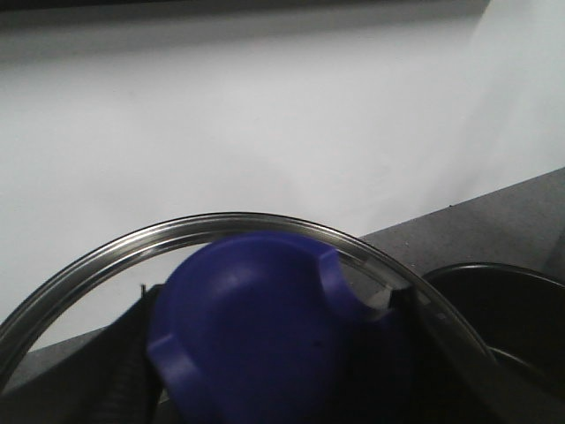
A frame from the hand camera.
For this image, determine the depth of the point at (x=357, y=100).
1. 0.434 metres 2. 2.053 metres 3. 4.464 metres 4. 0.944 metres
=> 1.
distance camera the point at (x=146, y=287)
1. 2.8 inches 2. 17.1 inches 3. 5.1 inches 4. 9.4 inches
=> 2.
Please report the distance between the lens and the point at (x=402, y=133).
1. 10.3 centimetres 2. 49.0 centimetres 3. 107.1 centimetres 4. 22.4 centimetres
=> 2.
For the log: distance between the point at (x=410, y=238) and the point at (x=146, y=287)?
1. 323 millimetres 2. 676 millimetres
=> 1.
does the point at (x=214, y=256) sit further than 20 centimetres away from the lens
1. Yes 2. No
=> 2.
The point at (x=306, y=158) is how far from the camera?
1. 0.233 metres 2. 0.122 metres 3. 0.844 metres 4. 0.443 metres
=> 4.
